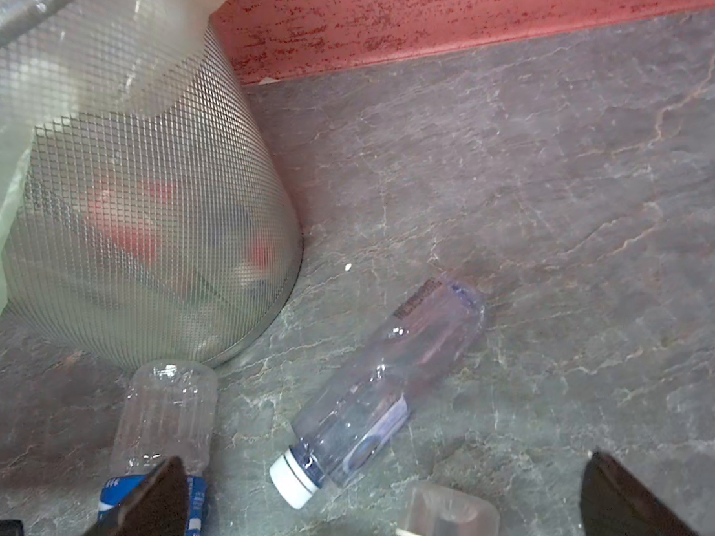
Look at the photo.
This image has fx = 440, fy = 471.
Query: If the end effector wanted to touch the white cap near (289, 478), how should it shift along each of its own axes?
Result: 5.5cm left, 17.1cm down and 12.3cm forward
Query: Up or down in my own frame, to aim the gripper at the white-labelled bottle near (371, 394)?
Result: Down
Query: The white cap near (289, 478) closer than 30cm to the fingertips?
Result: Yes
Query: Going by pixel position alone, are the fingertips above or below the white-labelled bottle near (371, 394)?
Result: Below
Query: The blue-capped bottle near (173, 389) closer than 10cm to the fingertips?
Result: No
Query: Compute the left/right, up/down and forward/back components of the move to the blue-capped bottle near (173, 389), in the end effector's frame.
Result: 15.9cm left, 17.2cm down and 19.6cm forward
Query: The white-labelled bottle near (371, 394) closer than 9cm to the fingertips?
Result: No
